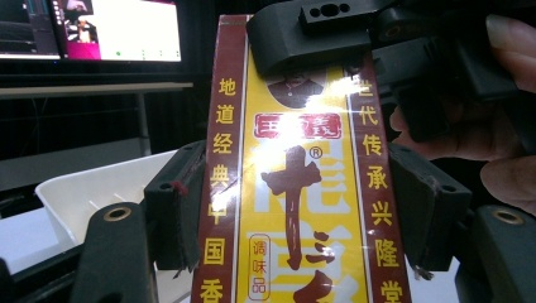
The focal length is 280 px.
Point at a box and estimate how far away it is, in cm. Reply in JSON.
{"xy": [300, 241], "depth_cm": 7.1}
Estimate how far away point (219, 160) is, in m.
0.080
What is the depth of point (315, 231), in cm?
7.1
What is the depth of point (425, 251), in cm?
6.5
